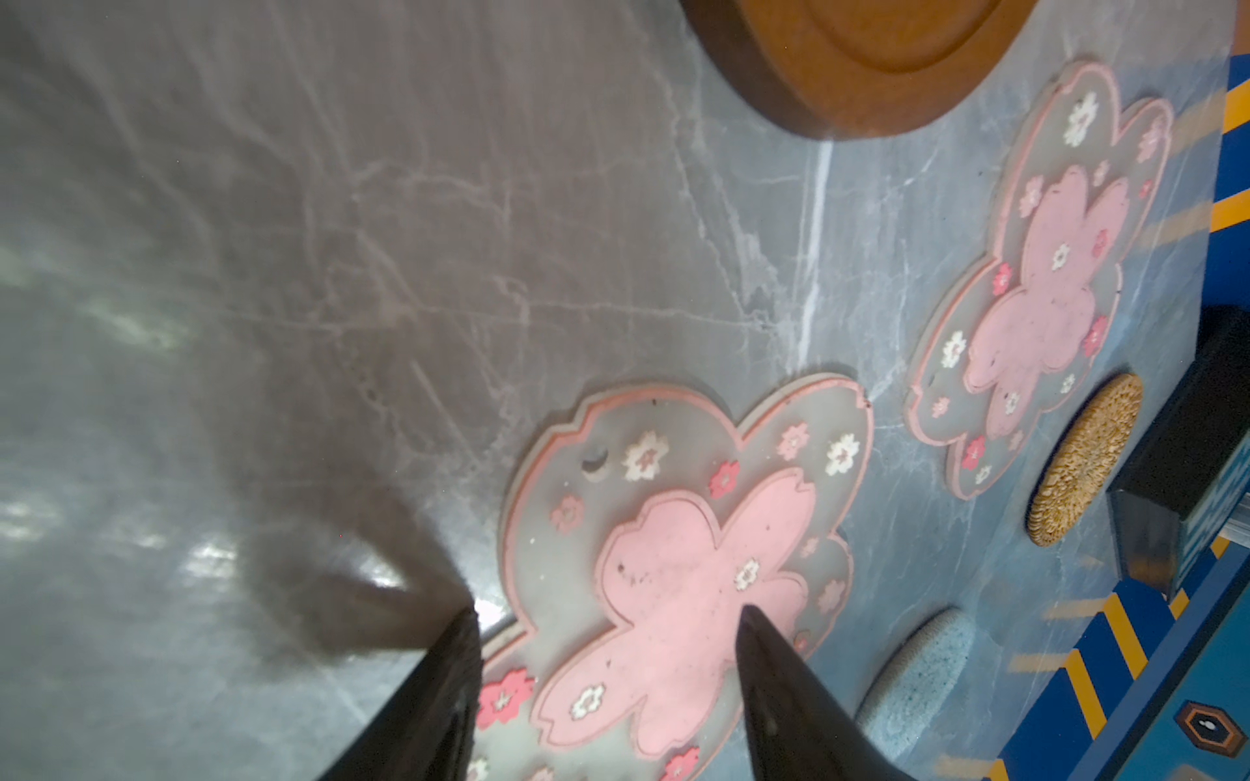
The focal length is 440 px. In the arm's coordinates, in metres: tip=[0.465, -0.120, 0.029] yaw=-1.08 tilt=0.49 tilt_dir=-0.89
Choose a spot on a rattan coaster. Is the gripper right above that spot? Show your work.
Rattan coaster: at (1087, 453)
Where the gripper would land: (579, 589)
Error right in the picture ≈ 0.316 m
Error up in the picture ≈ -0.047 m, after correcting for the viewing angle (in raw pixels, the point is above the landing spot)
Picture right, in the arm's axes = (cos(yaw), sin(yaw)) = (cos(-1.08), sin(-1.08)) = (0.471, -0.882)
Picture up, in the arm's axes = (-sin(yaw), cos(yaw)) = (0.882, 0.471)
Move = error right × picture right + error up × picture up = 0.316 × (0.471, -0.882) + (-0.047) × (0.882, 0.471) = (0.107, -0.301) m
Goal = tip + move = (0.465, -0.120) + (0.107, -0.301) = (0.572, -0.421) m
Distance to move = √(0.107² + (-0.301)²) = 0.319 m
Lined up (within 0.02 m)? 0.319 ≥ 0.02, so no
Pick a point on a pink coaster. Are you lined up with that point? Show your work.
Pink coaster: at (1017, 332)
Where the gripper would land: (579, 589)
Error right in the picture ≈ 0.184 m
Error up in the picture ≈ 0.037 m
Picture right, in the arm's axes = (cos(yaw), sin(yaw)) = (cos(-1.08), sin(-1.08)) = (0.471, -0.882)
Picture up, in the arm's axes = (-sin(yaw), cos(yaw)) = (0.882, 0.471)
Move = error right × picture right + error up × picture up = 0.184 × (0.471, -0.882) + 0.037 × (0.882, 0.471) = (0.119, -0.145) m
Goal = tip + move = (0.465, -0.120) + (0.119, -0.145) = (0.584, -0.265) m
Distance to move = √(0.119² + (-0.145)²) = 0.188 m
Lined up (within 0.02 m)? 0.188 ≥ 0.02, so no
